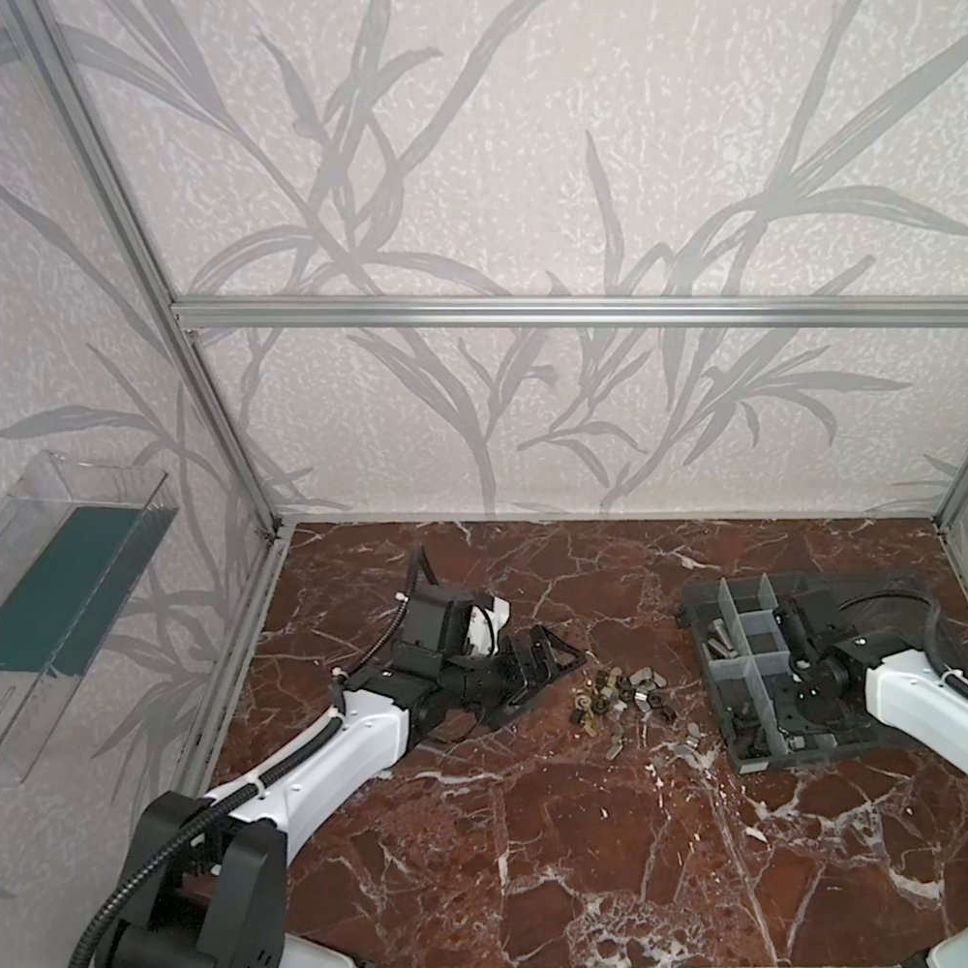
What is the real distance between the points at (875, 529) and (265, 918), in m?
1.103
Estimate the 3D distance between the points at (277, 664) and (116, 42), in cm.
75.5
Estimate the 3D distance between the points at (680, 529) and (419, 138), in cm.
68.6
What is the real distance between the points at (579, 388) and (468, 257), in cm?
25.4
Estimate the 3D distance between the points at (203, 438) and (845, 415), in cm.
100.2
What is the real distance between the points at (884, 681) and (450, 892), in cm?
55.2
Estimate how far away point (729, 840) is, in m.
0.884
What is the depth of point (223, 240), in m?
0.911
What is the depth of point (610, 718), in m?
0.996
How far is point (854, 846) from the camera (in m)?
0.884
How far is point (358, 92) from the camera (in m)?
0.792
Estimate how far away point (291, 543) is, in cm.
122.0
